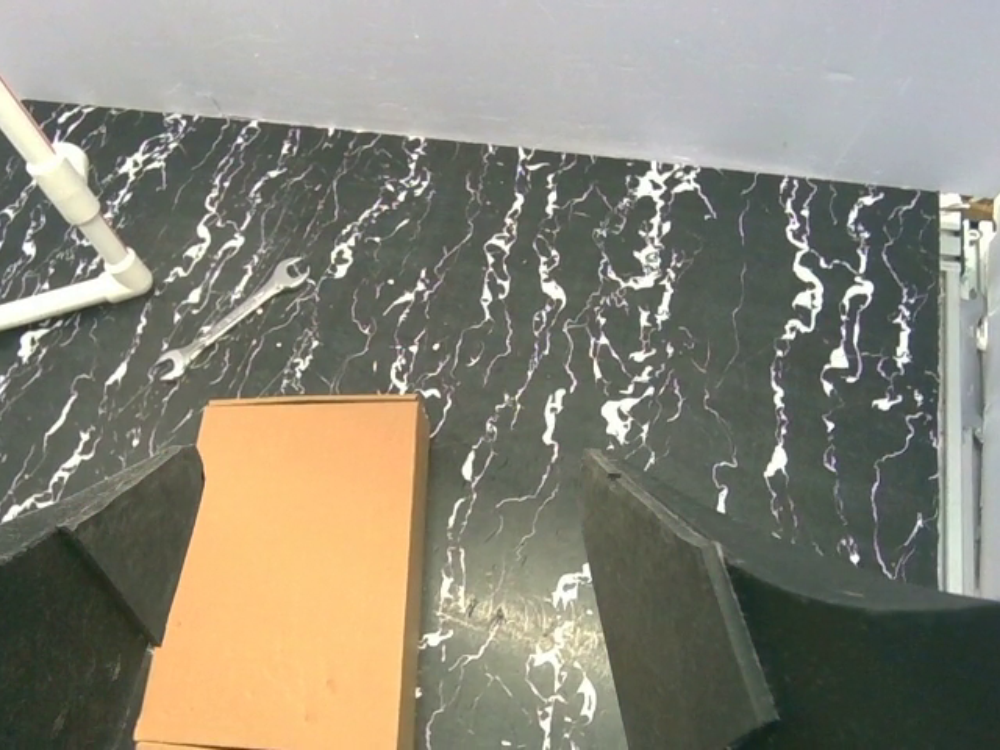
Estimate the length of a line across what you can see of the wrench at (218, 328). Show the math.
Physical span ≈ 17.3 cm
Edge pixels: (154, 377), (292, 272)
Apparent span = √((292 − 154)² + (377 − 272)²) = 173 px
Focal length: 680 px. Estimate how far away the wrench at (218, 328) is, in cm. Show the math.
Depth = focal length × physical span ÷ apparent span = 680 × 17.3 ÷ 173 = 68.0 cm
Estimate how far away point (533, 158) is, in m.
0.717
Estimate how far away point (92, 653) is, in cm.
10.1
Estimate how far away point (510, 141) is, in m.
0.733
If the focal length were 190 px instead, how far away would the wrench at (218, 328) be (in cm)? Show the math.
Depth = focal length × physical span ÷ apparent span = 190 × 17.3 ÷ 173 = 19.0 cm
